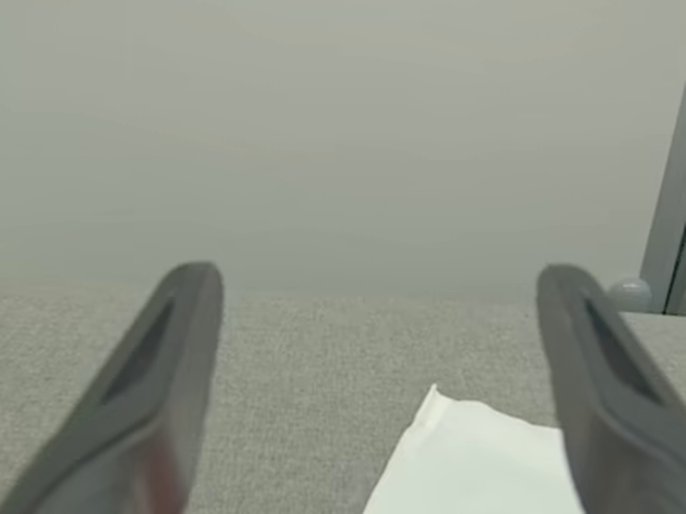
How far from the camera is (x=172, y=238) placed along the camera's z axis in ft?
2.371

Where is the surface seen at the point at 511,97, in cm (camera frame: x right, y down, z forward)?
(13.5, -12.6, 64.5)

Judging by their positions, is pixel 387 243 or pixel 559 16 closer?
pixel 559 16

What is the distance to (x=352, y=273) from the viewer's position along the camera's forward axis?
0.726m

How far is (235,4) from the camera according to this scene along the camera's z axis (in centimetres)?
63.0

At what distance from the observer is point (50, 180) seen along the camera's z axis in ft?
2.323

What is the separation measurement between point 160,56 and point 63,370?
0.365 m

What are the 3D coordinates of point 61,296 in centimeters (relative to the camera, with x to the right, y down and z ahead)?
(-13.8, 1.9, 42.6)

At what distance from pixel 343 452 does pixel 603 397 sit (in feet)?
0.761

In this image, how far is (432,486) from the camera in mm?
282

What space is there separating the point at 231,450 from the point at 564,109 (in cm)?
44.6

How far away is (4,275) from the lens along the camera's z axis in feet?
2.458

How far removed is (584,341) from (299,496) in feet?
0.689

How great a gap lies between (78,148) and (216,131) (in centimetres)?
11.5

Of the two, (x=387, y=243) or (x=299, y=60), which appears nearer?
(x=299, y=60)

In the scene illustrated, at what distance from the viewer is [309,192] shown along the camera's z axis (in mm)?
695

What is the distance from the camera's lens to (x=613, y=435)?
77 millimetres

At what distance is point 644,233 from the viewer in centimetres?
68.9

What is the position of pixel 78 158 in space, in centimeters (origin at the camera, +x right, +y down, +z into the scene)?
(-21.3, -8.1, 69.7)
